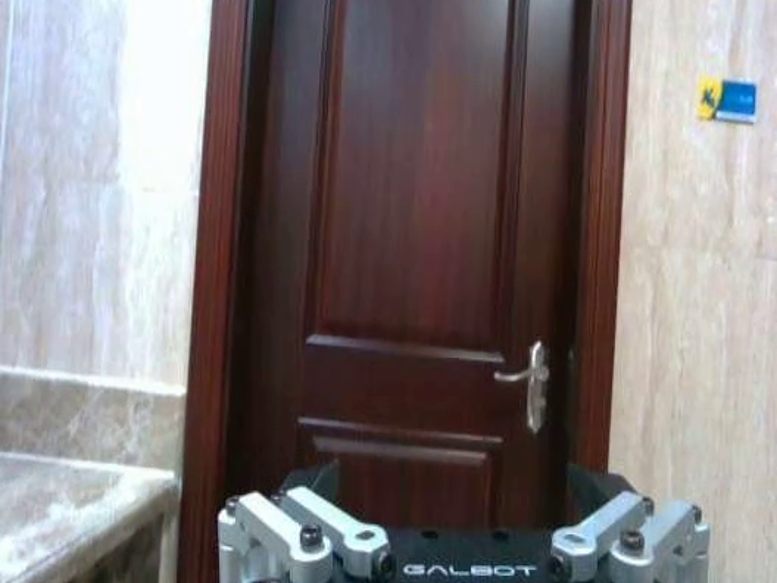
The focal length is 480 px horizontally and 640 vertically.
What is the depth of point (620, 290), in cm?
97.2
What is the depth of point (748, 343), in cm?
98.2
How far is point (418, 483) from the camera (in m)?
1.041
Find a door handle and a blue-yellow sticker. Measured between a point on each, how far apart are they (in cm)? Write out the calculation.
Door handle: at (536, 373), depth: about 104.5 cm
Blue-yellow sticker: at (726, 100), depth: about 99.2 cm
Gap across the image: about 57.7 cm
Depth gap = 104.5 - 99.2 = 5.3 cm
Straight-line distance = sqrt(gap across the image^2 + depth gap^2) = sqrt(57.7^2 + 5.3^2) = 57.9 cm
